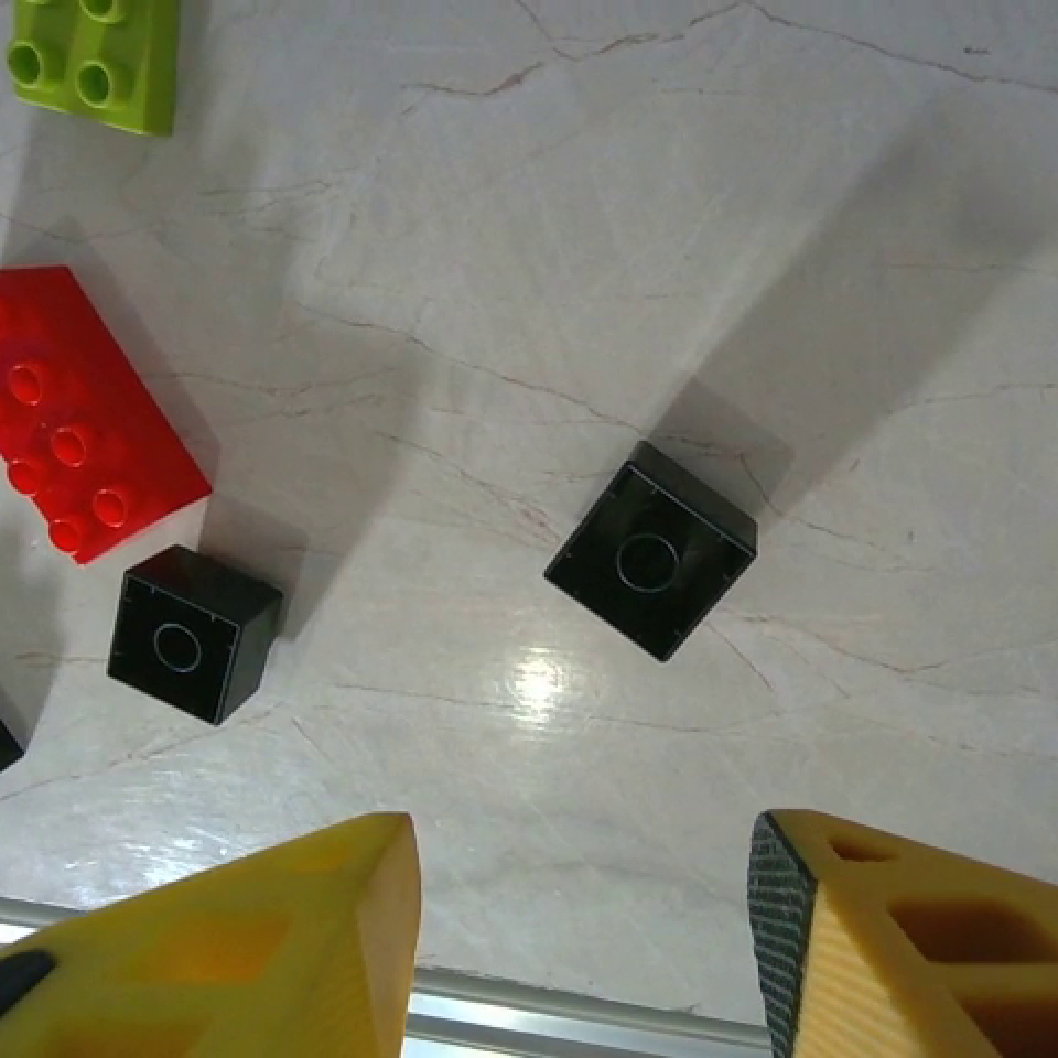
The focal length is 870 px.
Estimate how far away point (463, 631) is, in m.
0.216
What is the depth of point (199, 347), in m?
0.205
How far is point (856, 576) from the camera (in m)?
0.191
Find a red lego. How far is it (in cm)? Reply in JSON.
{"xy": [25, 351], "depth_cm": 19.2}
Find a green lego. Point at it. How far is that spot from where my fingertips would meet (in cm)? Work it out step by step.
Where the fingertips would meet: at (585, 858), depth: about 9.3 cm
Green lego: at (84, 56), depth: about 17.7 cm
Ahead = object depth - fingertip depth = 17.7 - 9.3 = 8.4 cm
Right of the fingertips: about -10.2 cm
Down from the fingertips: about -13.3 cm
Straight-line distance = sqrt(ahead^2 + right^2 + down^2) = sqrt(8.4^2 + (-10.2)^2 + (-13.3)^2) = 18.7 cm
